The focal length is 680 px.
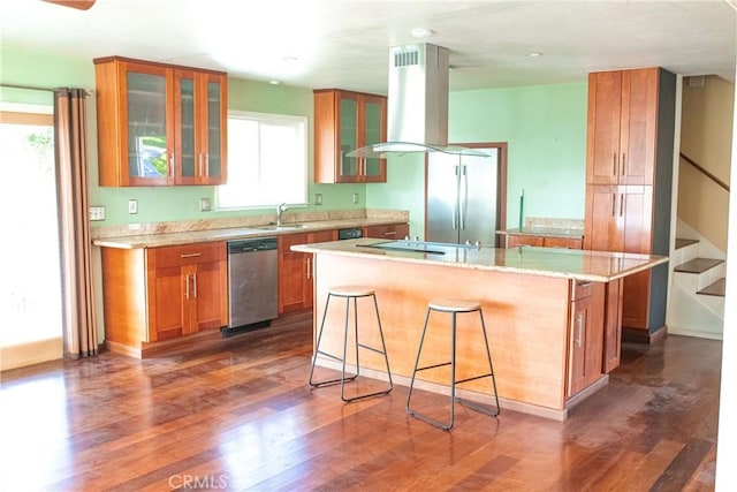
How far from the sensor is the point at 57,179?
17.2ft

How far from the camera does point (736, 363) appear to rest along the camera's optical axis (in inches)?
70.6

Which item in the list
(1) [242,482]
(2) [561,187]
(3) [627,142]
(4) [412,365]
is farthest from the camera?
(2) [561,187]

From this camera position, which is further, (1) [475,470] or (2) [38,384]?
(2) [38,384]

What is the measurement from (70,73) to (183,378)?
2.57m

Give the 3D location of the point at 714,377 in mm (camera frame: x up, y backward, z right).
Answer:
(-953, -4930, 2511)

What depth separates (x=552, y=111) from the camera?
6.89 meters

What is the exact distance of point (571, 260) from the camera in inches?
170

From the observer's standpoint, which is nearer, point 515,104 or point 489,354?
point 489,354

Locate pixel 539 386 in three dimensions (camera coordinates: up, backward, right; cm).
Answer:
(-86, -417, 105)

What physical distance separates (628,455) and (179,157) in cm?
416

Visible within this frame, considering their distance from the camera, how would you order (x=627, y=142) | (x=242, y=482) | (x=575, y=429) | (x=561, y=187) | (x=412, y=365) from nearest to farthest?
(x=242, y=482) → (x=575, y=429) → (x=412, y=365) → (x=627, y=142) → (x=561, y=187)

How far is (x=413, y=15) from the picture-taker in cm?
394

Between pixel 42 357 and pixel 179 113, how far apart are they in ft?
7.37

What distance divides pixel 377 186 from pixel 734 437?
6704 mm

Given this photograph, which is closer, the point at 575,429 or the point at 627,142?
the point at 575,429

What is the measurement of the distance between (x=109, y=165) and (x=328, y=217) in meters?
2.92

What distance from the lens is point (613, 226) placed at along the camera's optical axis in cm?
601

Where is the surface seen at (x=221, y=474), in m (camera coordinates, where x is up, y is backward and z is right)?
(-1.11, -3.31, -0.71)

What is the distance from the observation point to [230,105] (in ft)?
21.6

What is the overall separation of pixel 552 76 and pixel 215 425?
14.3 ft

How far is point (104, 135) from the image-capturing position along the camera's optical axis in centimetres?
546

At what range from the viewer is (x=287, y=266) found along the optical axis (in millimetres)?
6512
